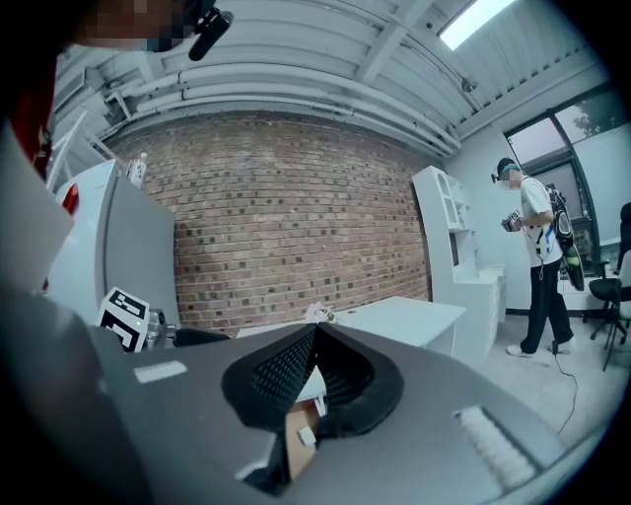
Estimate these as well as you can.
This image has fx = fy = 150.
Depth estimate for the surface at (234, 142), please. (Unit: meters)
0.915 m, roughly.
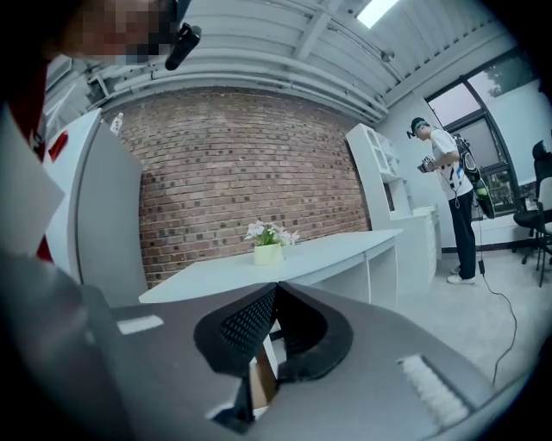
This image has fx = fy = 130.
Depth estimate for the surface at (375, 226), please. (Unit: meters)
1.212 m, roughly.
